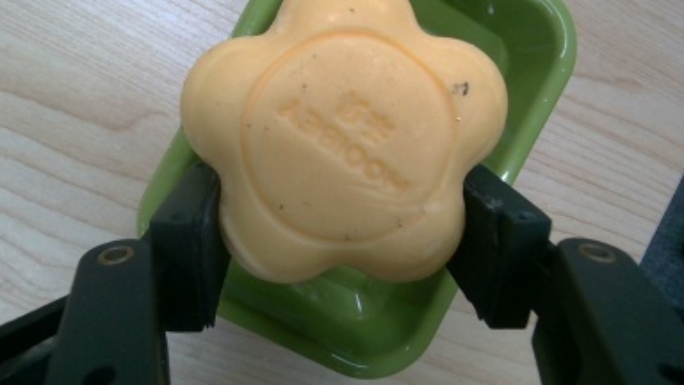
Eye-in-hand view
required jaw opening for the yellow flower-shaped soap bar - 62 mm
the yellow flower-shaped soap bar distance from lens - 70 mm
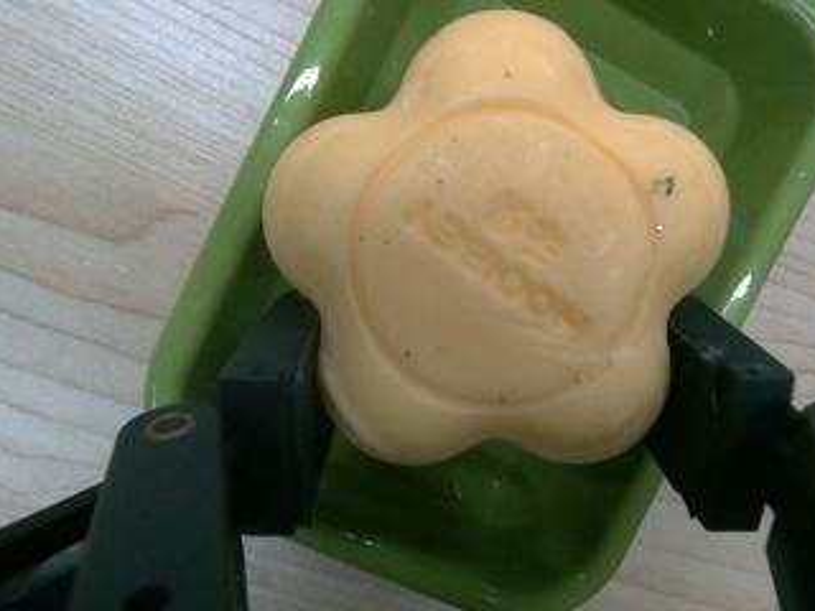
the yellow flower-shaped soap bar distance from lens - 69 mm
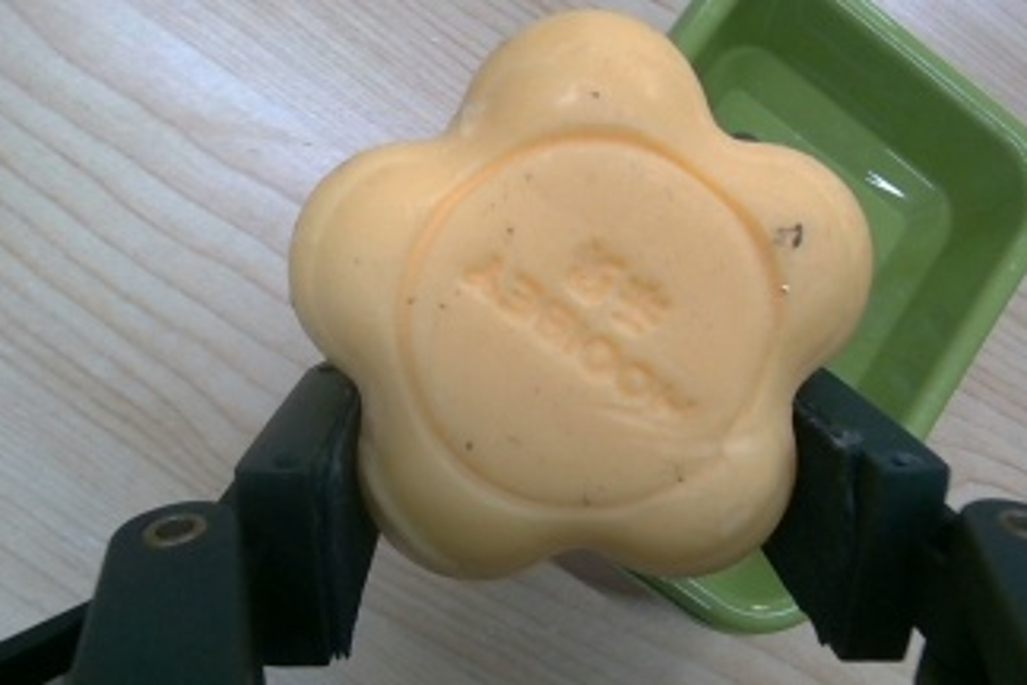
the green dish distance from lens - 168 mm
